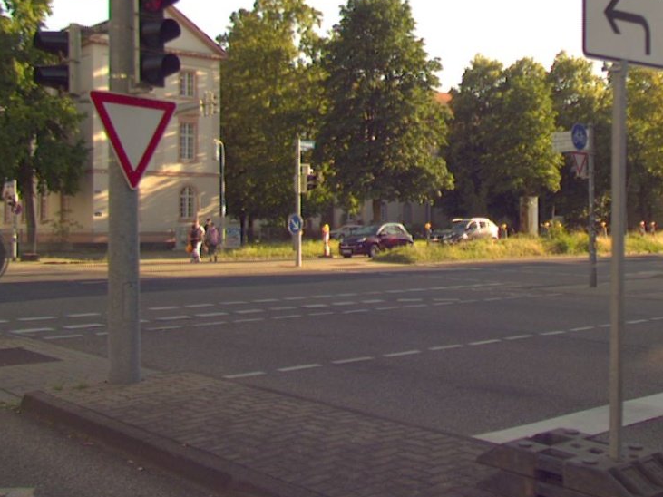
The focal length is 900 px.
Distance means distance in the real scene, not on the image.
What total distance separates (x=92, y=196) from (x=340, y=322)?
4574 cm

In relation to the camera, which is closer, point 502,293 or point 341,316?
point 341,316

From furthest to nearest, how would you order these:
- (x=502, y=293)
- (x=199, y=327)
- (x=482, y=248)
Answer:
(x=482, y=248) → (x=502, y=293) → (x=199, y=327)

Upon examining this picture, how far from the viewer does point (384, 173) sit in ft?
188

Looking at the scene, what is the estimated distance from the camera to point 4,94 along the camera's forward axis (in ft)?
180

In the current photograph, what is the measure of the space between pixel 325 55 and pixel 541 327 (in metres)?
49.3

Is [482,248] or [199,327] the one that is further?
[482,248]

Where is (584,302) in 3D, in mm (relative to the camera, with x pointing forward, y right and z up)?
(17558, 5006, -1039)

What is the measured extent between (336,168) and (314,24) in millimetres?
10517

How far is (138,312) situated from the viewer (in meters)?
15.4

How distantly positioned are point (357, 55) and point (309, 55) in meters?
8.39

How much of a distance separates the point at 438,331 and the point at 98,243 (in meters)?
47.3

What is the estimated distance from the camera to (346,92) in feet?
190

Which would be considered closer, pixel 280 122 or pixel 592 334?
pixel 592 334

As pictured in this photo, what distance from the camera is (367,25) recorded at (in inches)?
2255

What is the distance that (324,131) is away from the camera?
59145 millimetres

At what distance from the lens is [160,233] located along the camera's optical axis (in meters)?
59.5

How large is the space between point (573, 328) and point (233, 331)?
472 cm

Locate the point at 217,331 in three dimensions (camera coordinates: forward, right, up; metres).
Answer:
(12.63, -1.53, -1.09)

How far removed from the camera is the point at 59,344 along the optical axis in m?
11.3

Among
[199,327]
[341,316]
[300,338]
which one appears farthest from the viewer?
[341,316]

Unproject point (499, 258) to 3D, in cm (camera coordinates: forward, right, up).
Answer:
(3464, 653, -36)

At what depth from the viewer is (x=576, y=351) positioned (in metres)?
10.3
